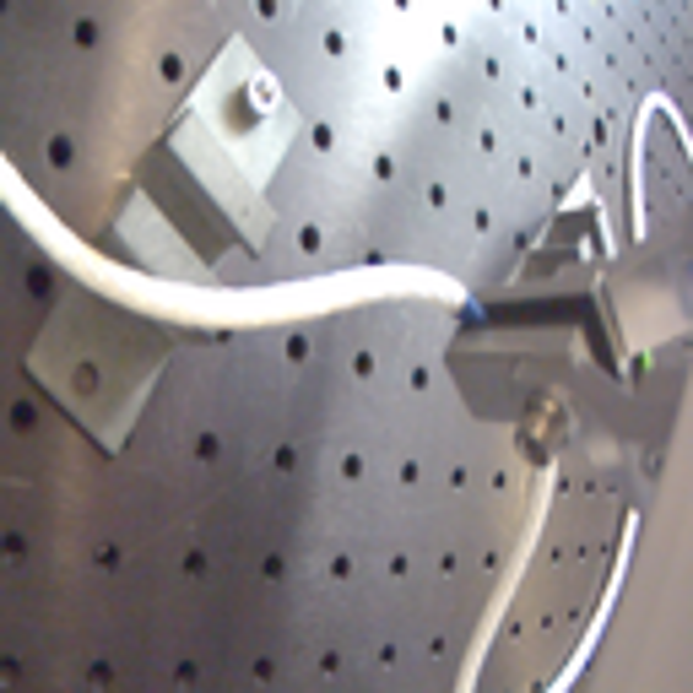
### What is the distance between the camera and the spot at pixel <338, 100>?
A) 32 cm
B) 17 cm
B)

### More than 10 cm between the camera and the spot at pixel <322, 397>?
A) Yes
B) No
A)

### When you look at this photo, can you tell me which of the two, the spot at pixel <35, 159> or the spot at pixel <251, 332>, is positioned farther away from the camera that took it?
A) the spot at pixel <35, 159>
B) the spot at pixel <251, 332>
B)

